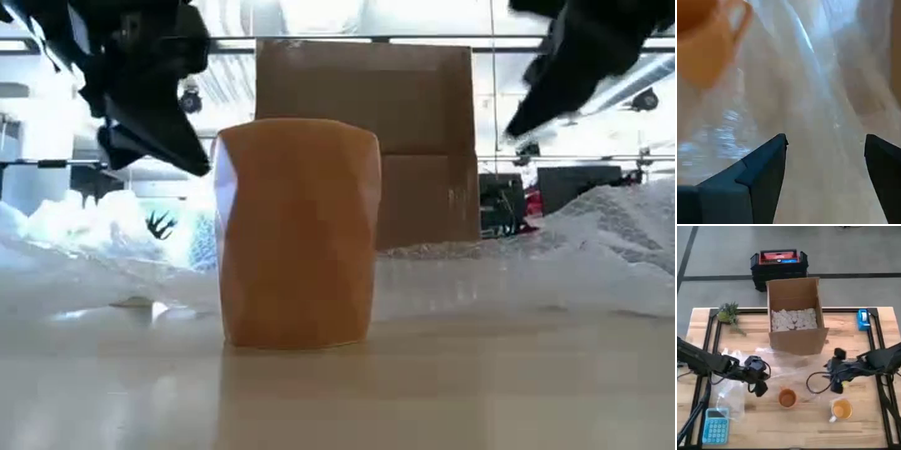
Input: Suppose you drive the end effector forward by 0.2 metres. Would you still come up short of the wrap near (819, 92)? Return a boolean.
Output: false
